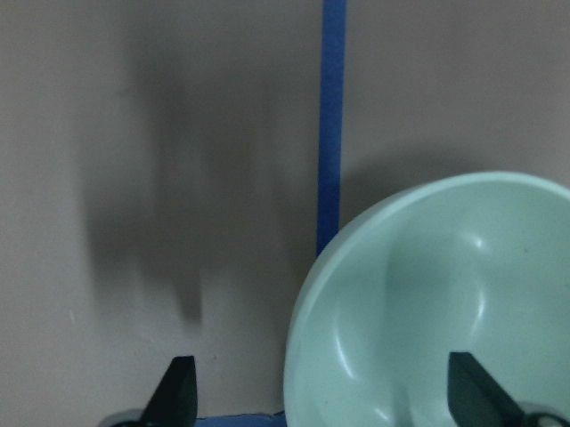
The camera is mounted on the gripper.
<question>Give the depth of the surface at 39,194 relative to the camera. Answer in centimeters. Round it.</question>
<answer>16 cm.</answer>
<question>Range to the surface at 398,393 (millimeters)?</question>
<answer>190 mm.</answer>
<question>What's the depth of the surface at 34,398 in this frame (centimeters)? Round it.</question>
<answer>17 cm.</answer>
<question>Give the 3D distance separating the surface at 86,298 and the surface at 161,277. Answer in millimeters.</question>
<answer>31 mm.</answer>
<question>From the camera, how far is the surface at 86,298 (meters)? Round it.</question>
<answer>0.17 m.</answer>
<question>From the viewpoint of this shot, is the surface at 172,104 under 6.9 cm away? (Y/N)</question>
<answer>N.</answer>
